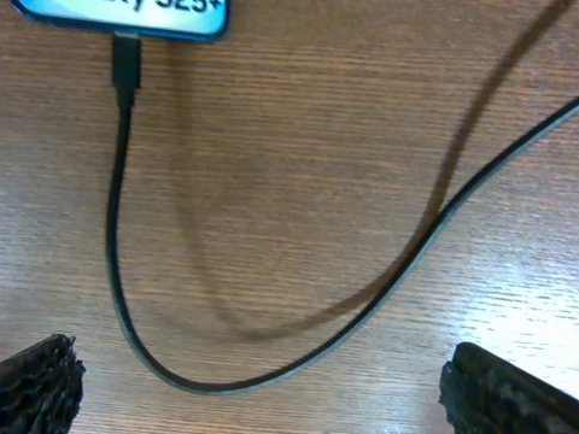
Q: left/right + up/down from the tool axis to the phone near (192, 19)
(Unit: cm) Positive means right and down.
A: [-2.8, -7.7]
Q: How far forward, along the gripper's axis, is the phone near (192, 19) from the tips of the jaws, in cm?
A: 9.1
